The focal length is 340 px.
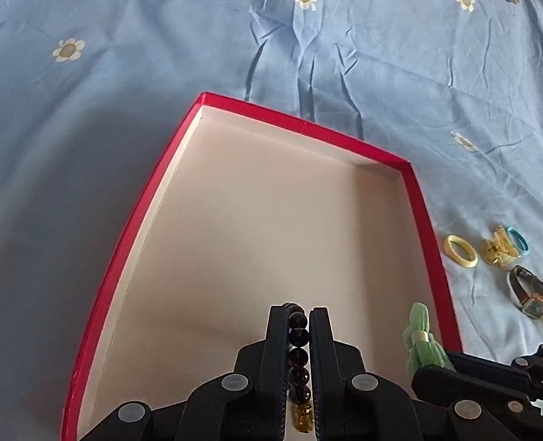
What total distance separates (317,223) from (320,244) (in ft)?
0.064

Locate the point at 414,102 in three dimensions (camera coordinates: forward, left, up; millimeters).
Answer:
(463, -217, 184)

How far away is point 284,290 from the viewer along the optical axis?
0.208 meters

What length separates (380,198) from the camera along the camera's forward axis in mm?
300

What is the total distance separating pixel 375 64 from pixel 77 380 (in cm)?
51.5

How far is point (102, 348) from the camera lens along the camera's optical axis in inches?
5.64

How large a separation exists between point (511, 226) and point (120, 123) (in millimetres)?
455

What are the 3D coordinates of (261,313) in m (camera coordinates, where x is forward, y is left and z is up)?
(0.193, 0.006, -0.054)

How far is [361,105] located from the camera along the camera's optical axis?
1.368 feet

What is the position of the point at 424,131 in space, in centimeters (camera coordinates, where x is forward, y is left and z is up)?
(42.2, -21.0, 12.6)

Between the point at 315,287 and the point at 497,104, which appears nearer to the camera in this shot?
the point at 315,287

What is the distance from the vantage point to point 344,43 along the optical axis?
1.433 feet

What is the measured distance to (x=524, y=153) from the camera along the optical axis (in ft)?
1.599

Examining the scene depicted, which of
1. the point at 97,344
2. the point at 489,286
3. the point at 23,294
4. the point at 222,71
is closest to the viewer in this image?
the point at 97,344

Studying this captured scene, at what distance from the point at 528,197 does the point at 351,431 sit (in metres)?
0.496

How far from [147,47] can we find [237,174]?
260 mm

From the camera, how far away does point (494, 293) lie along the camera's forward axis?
0.261 meters

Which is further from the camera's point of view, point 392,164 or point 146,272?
point 392,164

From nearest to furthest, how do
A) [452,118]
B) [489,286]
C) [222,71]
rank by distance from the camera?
1. [489,286]
2. [222,71]
3. [452,118]

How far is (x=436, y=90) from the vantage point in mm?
477

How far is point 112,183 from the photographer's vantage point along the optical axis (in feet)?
0.803

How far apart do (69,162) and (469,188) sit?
1.392ft

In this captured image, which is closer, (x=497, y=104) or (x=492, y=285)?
(x=492, y=285)
